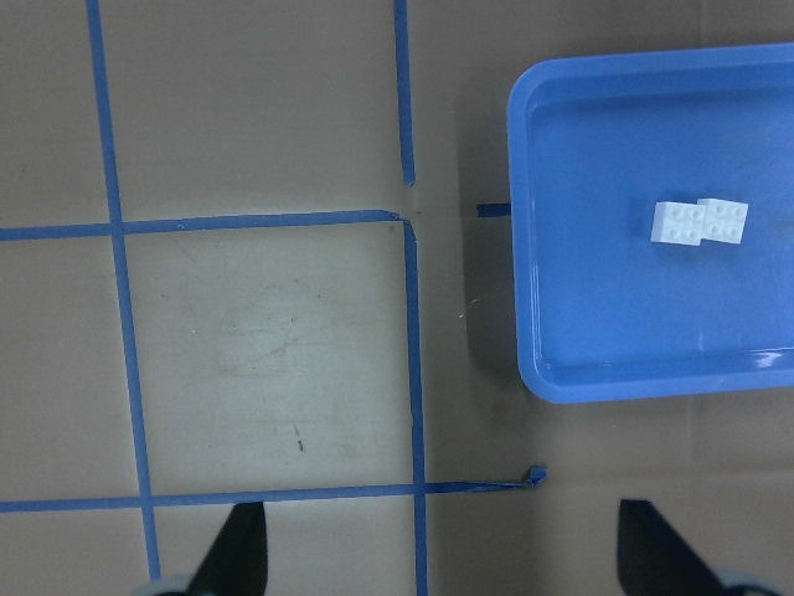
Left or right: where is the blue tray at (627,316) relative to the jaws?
right
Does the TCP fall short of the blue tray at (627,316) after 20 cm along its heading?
yes
